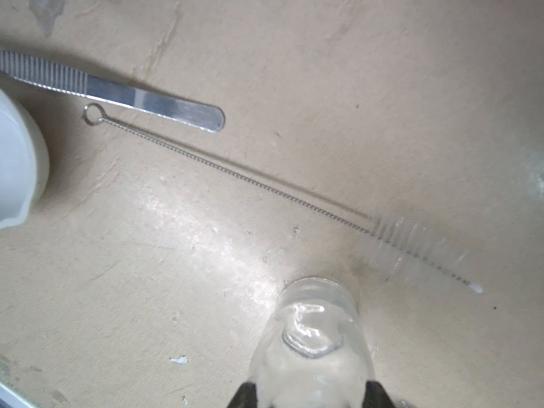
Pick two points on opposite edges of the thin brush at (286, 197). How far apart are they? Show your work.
Real size ~ 19.4 cm
Endpoints: (84, 108), (457, 273)
Size in pixels = sqrt((457 - 84)**2 + (273 - 108)**2) = 408 px
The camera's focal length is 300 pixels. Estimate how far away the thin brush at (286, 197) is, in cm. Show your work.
Depth = focal length * real size / size in pixels = 300 * 19.4 / 408 = 14.3 cm
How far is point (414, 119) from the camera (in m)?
0.13
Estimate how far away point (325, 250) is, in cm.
14.8
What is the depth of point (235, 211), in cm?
14.7
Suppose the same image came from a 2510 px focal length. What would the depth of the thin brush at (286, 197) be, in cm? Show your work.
Depth = focal length * real size / size in pixels = 2510 * 19.4 / 408 = 119.3 cm
